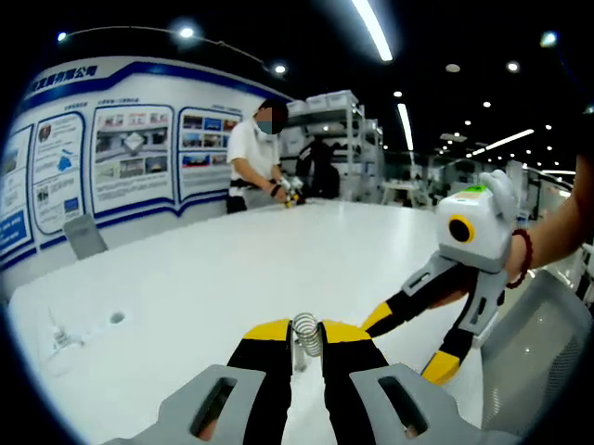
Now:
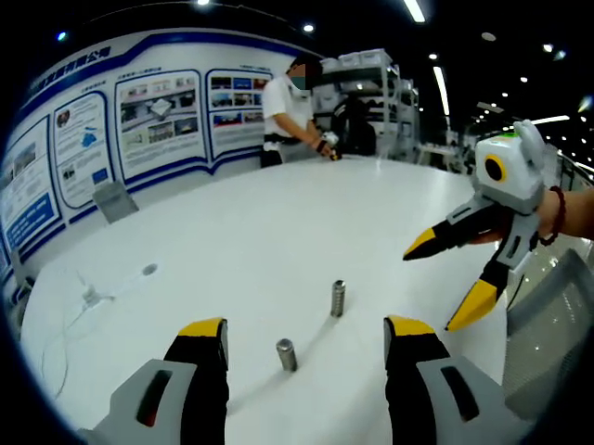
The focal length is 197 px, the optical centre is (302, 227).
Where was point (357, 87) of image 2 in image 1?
[323, 129]
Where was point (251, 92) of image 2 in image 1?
[220, 133]
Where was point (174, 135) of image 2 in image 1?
[144, 173]
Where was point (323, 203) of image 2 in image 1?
[286, 253]
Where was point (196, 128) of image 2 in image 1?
[165, 167]
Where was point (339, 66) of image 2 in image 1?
[306, 109]
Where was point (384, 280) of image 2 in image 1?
hidden
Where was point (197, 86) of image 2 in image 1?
[169, 124]
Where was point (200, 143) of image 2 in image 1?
[168, 183]
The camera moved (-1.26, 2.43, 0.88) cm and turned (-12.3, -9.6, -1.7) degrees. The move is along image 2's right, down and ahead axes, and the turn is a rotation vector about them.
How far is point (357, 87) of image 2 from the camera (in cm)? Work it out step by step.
Match in image 1: (323, 129)
Lens distortion: too large to triangulate
Depth: about 275.0 cm
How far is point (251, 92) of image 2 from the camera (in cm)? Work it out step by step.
Match in image 1: (220, 133)
Lens distortion: too large to triangulate
Depth: about 196.1 cm
